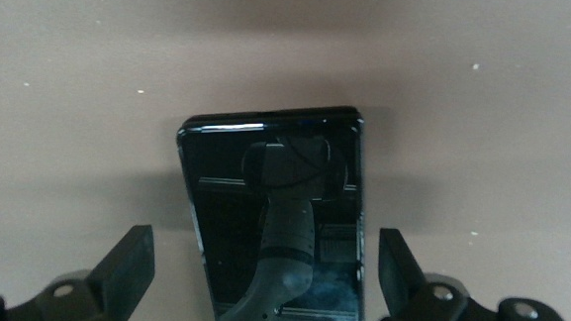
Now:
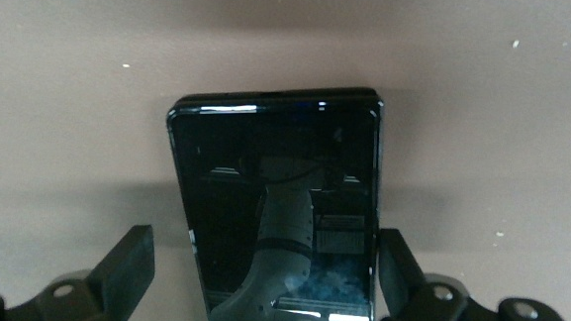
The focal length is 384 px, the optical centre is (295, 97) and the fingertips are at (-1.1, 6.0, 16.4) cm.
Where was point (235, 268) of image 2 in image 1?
[239, 269]
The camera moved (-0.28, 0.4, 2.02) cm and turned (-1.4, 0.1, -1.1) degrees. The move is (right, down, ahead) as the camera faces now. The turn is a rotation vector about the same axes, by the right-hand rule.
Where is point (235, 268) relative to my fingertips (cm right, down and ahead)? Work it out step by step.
Match in image 1: (239, 269)
Lens distortion: small
Corrected for the turn = (239, 269) rotated by (1.4, -0.1, 1.1) degrees = (236, 257)
Shift in y = 257 - 268 = -11 px
Pixels from centre = 257 - 97 = 160 px
Depth = (focal length * move down - pixels from centre * move ahead) / shift = (384 * 0.4 - 160 * 2.02) / (-11) = (153.6 - 323.2) / (-11) = -169.6 / (-11) = 15.4 cm
Right of the camera = (x - centre x) * depth / focal length = (235 - 295) * 15.4 / 384 = -2.4 cm
Down from the camera = (y - centre y) * depth / focal length = (268 - 97) * 15.4 / 384 = 6.9 cm
From the fingertips = (right, down, depth) - fingertips = (-2.4, 6.9, 15.4) - (-1.1, 6.0, 16.4) = (-1.3, 0.9, -1.0) cm
If I closed now, would that point be between the fingertips? yes
